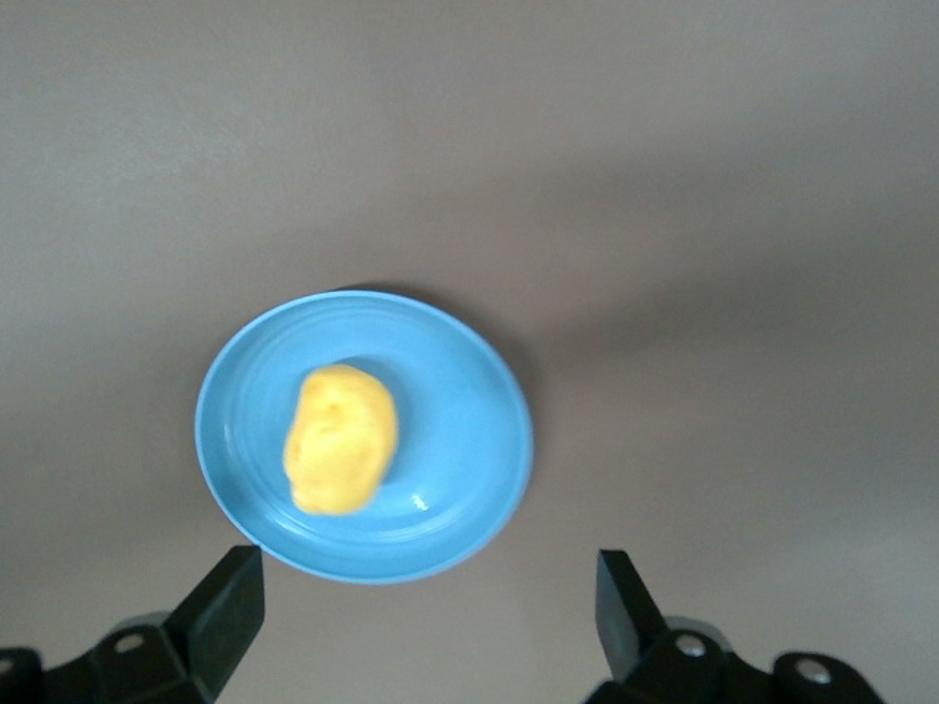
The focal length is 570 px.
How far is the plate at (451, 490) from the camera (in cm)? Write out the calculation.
Physical size ≈ 19.9 cm
Opposite edges: (195, 437), (531, 437)
Size in the image = 531 − 195 = 336 px
Distance from the camera = focal length × physical size / size in the image = 570 × 19.9 / 336 = 33.8 cm
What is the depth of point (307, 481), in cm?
30.9
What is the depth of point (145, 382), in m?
0.34
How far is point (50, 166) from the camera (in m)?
0.30
